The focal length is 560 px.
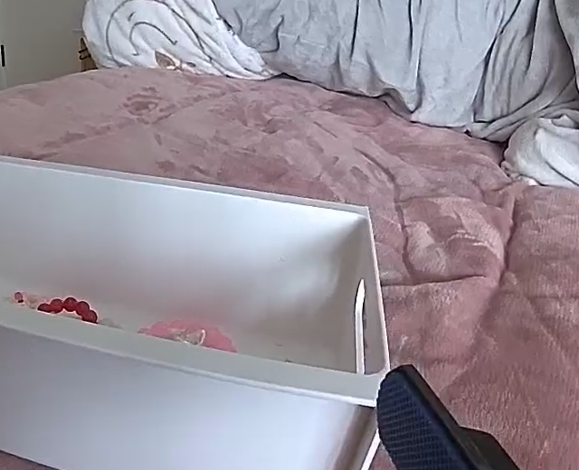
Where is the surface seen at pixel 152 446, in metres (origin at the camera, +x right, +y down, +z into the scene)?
(-0.054, 0.090, 0.218)

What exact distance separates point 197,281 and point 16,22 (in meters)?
2.343

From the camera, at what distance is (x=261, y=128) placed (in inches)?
28.77

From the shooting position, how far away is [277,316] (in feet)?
1.217

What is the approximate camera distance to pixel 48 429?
223 millimetres

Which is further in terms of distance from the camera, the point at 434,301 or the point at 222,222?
the point at 434,301

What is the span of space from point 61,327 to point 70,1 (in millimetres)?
2135

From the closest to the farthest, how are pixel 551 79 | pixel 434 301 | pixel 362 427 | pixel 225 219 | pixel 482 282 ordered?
pixel 362 427 → pixel 225 219 → pixel 434 301 → pixel 482 282 → pixel 551 79

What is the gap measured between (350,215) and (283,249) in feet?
0.157

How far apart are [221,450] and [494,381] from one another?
0.643 ft

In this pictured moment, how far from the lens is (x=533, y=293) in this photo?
1.417 feet

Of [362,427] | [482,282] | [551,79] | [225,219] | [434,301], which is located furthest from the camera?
[551,79]

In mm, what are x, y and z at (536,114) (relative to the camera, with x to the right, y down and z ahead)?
(352, -159, 711)

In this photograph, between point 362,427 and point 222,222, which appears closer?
point 362,427

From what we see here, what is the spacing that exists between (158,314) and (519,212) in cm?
42.0

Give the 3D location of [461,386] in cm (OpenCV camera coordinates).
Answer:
(11.2, 9.3, 33.1)

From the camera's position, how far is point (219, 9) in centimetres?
85.2

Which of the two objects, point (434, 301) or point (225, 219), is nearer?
point (225, 219)

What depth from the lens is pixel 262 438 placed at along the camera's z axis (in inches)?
8.25

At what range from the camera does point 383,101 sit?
37.00 inches

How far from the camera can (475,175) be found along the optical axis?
0.684m

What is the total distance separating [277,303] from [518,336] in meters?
0.179

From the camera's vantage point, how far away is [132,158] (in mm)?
582
